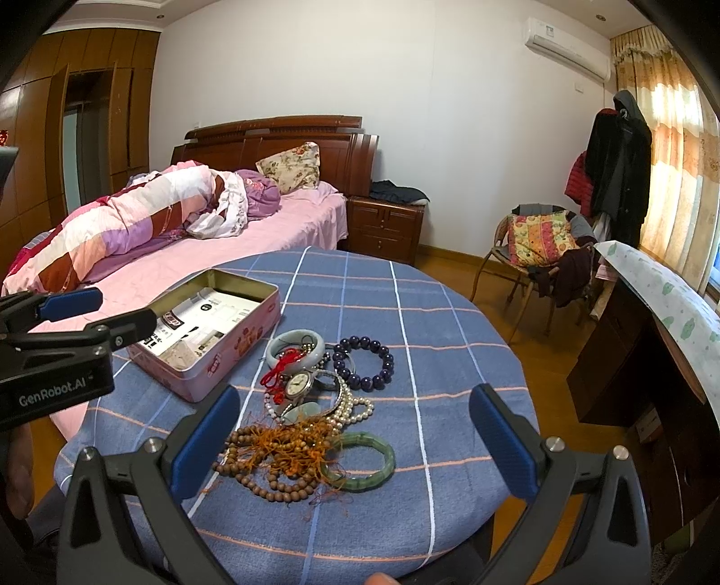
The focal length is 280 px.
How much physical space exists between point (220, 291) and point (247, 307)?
0.246ft

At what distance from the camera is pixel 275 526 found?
0.515 feet

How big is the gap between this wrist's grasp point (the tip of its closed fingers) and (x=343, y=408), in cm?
15.2

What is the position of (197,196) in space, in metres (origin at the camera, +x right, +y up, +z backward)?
(-0.676, 0.488, -1.010)

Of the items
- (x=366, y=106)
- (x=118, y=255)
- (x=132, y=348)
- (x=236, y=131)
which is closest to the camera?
(x=132, y=348)

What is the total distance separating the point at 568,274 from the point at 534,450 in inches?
53.93

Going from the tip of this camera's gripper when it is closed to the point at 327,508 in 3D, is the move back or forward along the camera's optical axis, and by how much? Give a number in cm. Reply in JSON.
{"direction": "forward", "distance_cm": 4.7}

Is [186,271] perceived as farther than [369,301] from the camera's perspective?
Yes

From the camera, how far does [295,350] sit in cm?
30.3

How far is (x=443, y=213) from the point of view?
2.065 meters

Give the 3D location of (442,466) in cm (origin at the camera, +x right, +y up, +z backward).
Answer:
(8.4, -14.6, -21.4)

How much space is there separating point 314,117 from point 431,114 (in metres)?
0.900

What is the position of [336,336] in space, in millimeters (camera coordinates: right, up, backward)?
(-19, -39, -377)

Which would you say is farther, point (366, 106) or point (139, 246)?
point (366, 106)

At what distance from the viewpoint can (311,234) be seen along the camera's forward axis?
4.393 feet

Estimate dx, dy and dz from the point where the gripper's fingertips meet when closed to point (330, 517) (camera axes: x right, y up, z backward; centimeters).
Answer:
(-1.7, -12.7, -4.0)

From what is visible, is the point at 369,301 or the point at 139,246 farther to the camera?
the point at 139,246

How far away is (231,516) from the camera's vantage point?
157 millimetres

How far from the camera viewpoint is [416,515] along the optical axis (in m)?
0.171

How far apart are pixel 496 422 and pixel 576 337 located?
202.3 centimetres

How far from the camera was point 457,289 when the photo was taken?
5.884 feet

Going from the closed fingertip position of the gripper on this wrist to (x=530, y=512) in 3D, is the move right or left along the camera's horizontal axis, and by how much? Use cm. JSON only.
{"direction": "right", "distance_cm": 4.1}

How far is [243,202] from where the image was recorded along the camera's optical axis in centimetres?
119.0

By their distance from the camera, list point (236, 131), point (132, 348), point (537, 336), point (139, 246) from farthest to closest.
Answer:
point (236, 131) → point (537, 336) → point (139, 246) → point (132, 348)

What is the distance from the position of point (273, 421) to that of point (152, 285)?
2.384 feet

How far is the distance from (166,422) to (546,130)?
2.630 m

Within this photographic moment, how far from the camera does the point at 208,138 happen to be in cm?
196.7
